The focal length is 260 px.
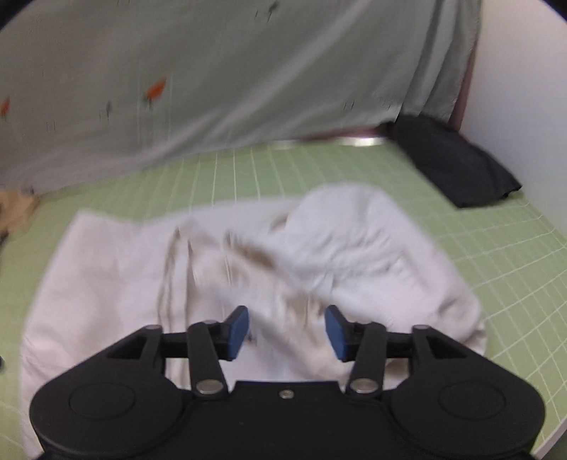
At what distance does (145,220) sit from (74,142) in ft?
1.21

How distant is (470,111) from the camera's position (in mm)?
519

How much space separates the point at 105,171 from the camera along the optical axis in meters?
0.50

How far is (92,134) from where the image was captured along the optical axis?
17.72 inches

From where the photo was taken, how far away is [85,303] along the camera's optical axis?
0.677 ft

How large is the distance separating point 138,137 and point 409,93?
641 millimetres

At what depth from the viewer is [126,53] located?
0.34 metres

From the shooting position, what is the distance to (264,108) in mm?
499

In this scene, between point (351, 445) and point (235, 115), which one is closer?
point (351, 445)

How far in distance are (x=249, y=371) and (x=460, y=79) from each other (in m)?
0.77

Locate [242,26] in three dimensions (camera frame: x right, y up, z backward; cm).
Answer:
(-8.4, 41.4, -36.2)

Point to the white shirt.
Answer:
[248, 255]

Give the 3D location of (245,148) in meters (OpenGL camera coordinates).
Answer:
(-0.094, 0.215, -0.549)

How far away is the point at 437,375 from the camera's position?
0.05m

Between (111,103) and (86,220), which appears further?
(111,103)

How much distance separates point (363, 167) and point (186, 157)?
1.221 feet

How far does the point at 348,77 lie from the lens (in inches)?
18.71

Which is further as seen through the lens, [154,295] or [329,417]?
[154,295]
